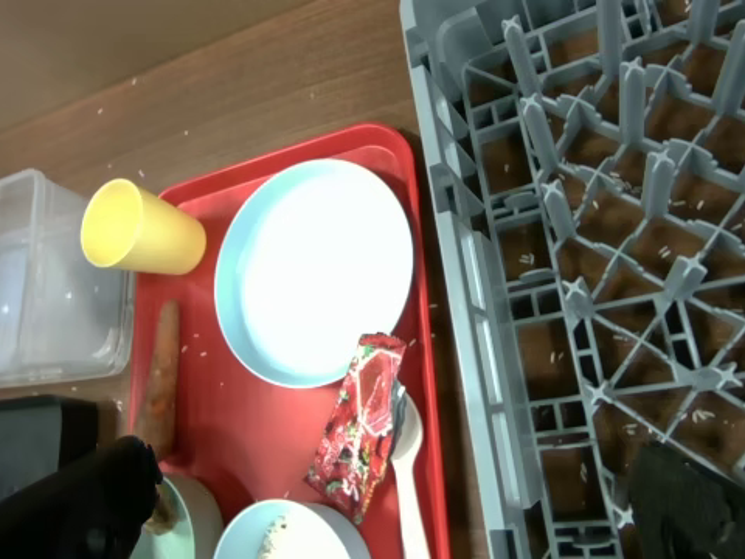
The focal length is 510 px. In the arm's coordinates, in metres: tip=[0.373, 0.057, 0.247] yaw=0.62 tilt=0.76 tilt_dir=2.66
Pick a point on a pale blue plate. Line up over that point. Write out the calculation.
Pale blue plate: pixel (312, 272)
Spot straight below the gripper: (546, 417)
Gap right in the picture ≈ -0.181 m
Gap up in the picture ≈ 0.112 m
Picture right, in the arm's axes = (cos(yaw), sin(yaw)) = (cos(0.62), sin(0.62)) = (0.814, 0.581)
Picture up, in the arm's axes = (-sin(yaw), cos(yaw)) = (-0.581, 0.814)
Move = gap right × picture right + gap up × picture up = -0.181 × (0.814, 0.581) + 0.112 × (-0.581, 0.814) = (-0.212, -0.014) m
Target = tip + move = (0.373, 0.057) + (-0.212, -0.014) = (0.161, 0.043) m
Length of the move = √((-0.212)² + (-0.014)²) = 0.212 m
Lined up before the move (within 0.02 m)? 0.212 ≥ 0.02, so no
